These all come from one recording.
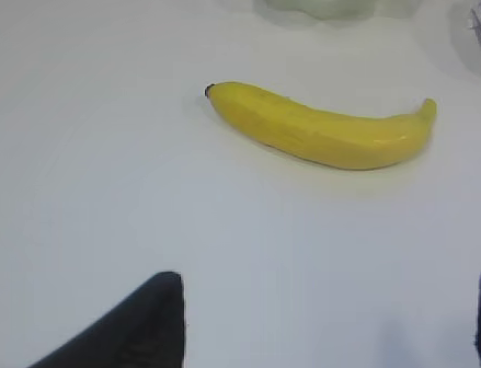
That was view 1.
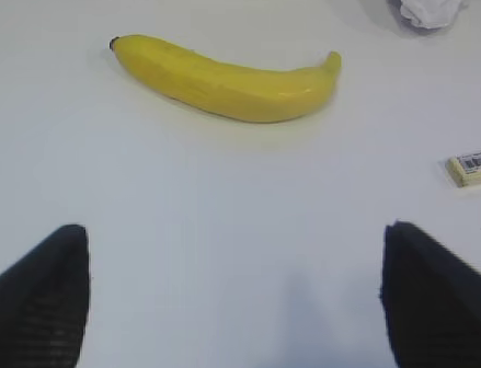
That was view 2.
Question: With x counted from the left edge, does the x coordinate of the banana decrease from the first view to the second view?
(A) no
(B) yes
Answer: (B)

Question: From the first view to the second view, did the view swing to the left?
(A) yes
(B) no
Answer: (B)

